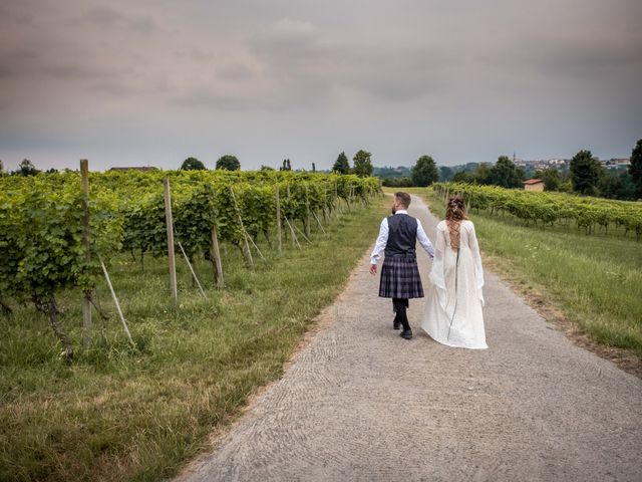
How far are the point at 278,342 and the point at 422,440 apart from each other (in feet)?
8.99

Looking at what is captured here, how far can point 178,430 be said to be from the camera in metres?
4.03

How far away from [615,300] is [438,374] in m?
4.78

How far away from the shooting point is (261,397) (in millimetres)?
4715

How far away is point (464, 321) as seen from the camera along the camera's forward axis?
20.1 feet

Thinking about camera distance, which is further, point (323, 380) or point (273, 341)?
point (273, 341)

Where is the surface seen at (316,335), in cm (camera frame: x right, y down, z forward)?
(-6, 129, 661)

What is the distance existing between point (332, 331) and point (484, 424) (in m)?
2.97

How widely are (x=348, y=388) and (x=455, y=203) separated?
2.84 metres

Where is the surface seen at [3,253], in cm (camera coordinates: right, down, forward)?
(-451, 18, 687)

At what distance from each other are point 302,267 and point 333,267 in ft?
2.64

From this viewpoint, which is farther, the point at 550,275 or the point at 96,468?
the point at 550,275

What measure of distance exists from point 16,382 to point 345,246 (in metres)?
11.2

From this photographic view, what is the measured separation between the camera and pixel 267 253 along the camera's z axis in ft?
48.3

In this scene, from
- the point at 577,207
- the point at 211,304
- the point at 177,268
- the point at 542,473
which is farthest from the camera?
the point at 577,207

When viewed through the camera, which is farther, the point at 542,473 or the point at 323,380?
the point at 323,380

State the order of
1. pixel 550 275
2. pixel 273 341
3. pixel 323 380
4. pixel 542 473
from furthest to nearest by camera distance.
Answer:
1. pixel 550 275
2. pixel 273 341
3. pixel 323 380
4. pixel 542 473

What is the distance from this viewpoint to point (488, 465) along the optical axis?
11.4ft

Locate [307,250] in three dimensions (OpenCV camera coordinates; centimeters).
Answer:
(-42, 29, 1489)

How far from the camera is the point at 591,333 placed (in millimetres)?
6473

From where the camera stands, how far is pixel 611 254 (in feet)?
80.6

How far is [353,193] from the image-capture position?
3662 cm

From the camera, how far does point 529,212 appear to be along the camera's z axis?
3656cm
